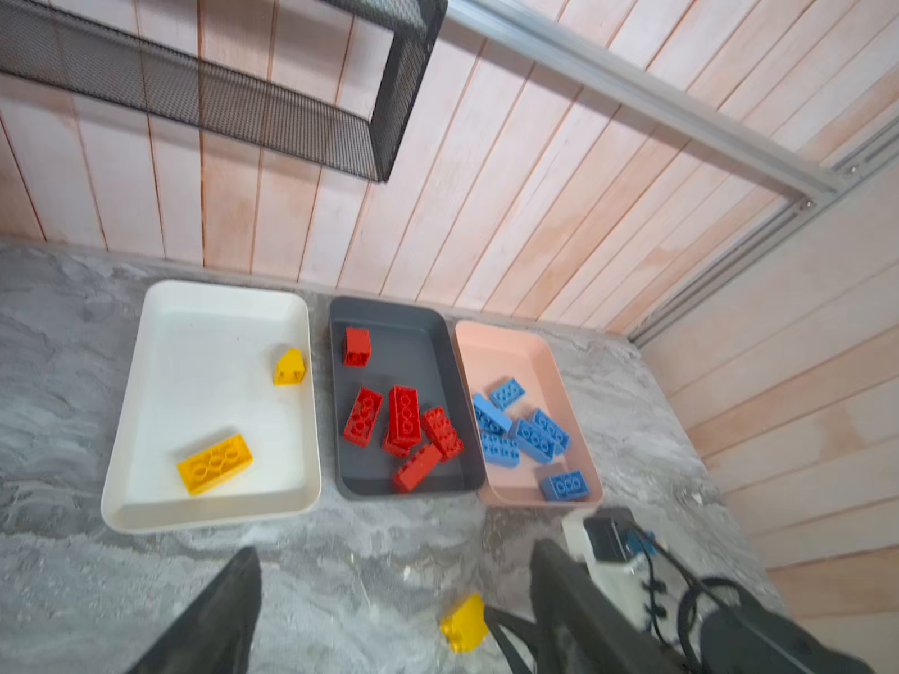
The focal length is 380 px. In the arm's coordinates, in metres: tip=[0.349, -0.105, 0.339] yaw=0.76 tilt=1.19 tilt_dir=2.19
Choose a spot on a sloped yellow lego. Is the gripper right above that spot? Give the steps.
Sloped yellow lego: pixel (292, 366)
Going straight down, the gripper lands at: (267, 655)
Gap right in the picture ≈ -0.028 m (measured in the arm's xy plane; from this camera angle, the point appears right of the landing spot)
Gap up in the picture ≈ 0.261 m
Picture right, in the arm's axes = (cos(yaw), sin(yaw)) = (cos(0.76), sin(0.76)) = (0.725, 0.689)
Picture up, in the arm's axes = (-sin(yaw), cos(yaw)) = (-0.689, 0.725)
Move = gap right · picture right + gap up · picture up = -0.028 · (0.725, 0.689) + 0.261 · (-0.689, 0.725) = (-0.200, 0.170) m
Target = tip + move = (0.349, -0.105) + (-0.200, 0.170) = (0.149, 0.065) m
Length of the move = √((-0.200)² + 0.170²) = 0.262 m
Lined up (within 0.02 m)? 0.262 ≥ 0.02, so no
